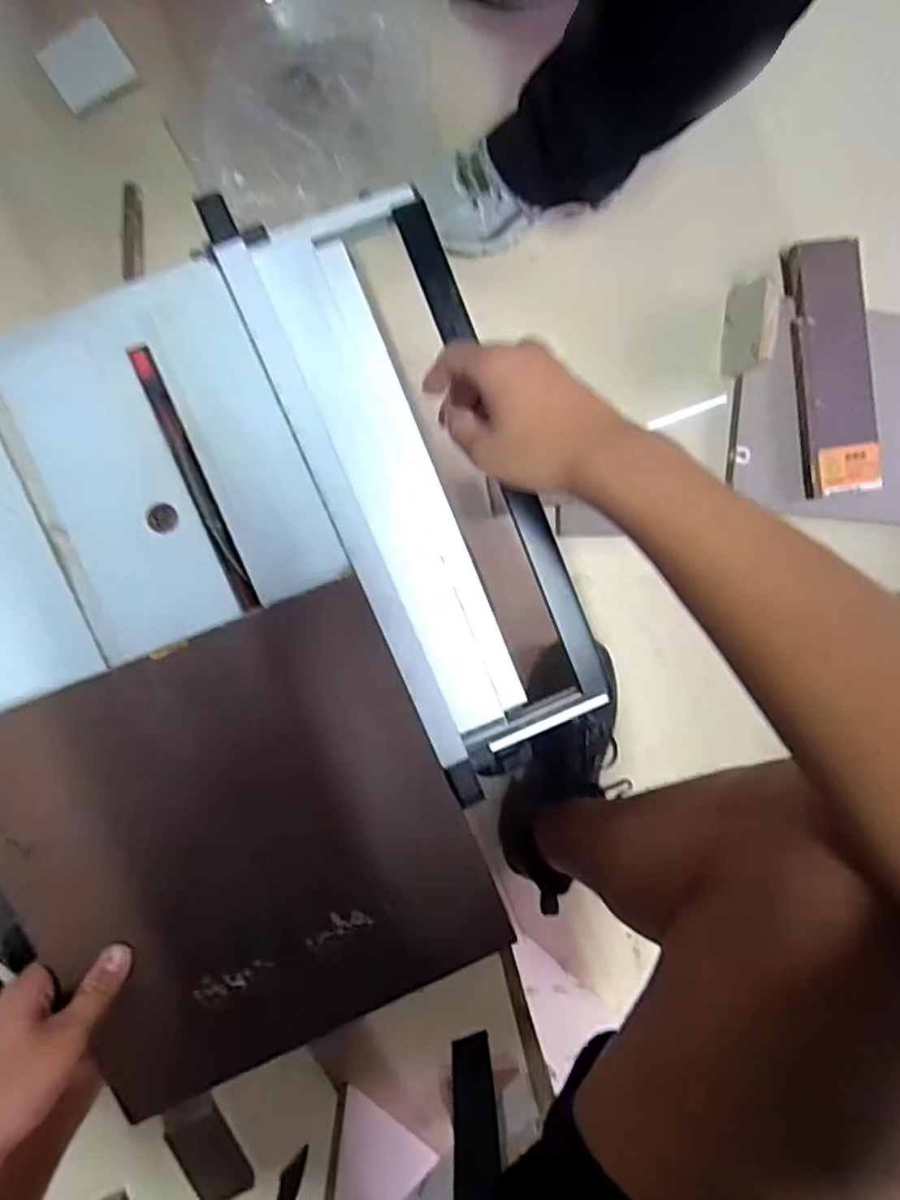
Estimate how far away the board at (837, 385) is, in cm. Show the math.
Endpoints: (819, 241), (844, 495)
True span ≈ 30.5 cm
Span in pixels = √((844 − 819)² + (495 − 241)²) = 255 px
Focal length ≈ 650 px
Distance = focal length × true span ÷ span in pixels = 650 × 30.5 ÷ 255 = 77.7 cm
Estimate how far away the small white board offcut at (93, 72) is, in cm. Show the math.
Endpoints: (64, 31), (110, 101)
True span ≈ 8.8 cm
Span in pixels = √((110 − 64)² + (101 − 31)²) = 84 px
Distance = focal length × true span ÷ span in pixels = 650 × 8.8 ÷ 84 = 68.1 cm
